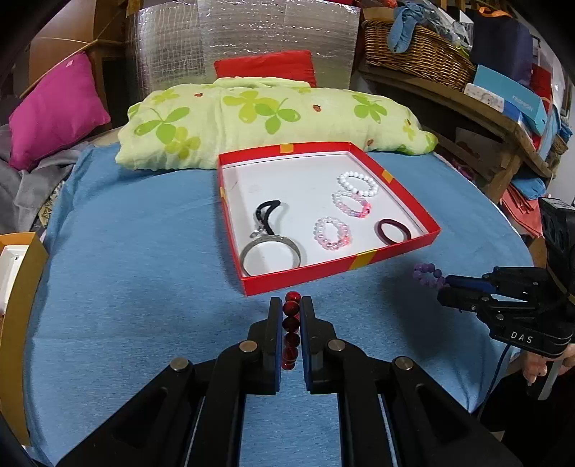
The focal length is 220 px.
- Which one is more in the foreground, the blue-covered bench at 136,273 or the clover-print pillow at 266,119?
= blue-covered bench
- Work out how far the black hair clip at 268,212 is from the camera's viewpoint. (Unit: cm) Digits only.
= 26.2
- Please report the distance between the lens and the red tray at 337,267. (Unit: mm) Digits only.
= 217
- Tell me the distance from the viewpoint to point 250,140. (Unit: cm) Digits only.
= 37.4
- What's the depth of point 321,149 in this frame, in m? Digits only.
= 0.402
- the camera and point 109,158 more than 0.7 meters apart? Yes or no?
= No.
